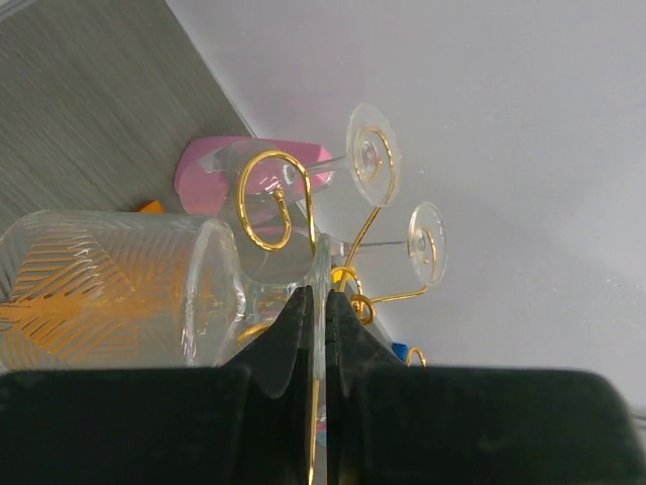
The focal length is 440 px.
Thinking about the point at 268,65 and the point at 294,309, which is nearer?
the point at 294,309

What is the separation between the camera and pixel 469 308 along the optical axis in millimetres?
862

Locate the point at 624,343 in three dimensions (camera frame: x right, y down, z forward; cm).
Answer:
(53.7, 17.9, 76.7)

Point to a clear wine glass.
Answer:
(99, 293)

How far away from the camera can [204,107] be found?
60.8 centimetres

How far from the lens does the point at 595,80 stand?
1.520 ft

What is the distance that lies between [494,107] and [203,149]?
0.368m

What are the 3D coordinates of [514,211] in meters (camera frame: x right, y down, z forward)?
(0.281, -0.045, 0.638)

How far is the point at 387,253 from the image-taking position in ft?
2.697

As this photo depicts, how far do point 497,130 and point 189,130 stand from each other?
40.2 cm

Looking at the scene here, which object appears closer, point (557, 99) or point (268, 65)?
point (557, 99)

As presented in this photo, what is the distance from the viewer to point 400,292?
2.973 feet

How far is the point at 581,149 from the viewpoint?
0.527 m

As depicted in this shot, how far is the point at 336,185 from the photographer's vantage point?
2.391ft

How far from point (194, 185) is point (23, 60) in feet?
0.694

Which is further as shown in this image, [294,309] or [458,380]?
[294,309]

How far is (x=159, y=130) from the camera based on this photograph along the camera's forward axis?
1.805 ft
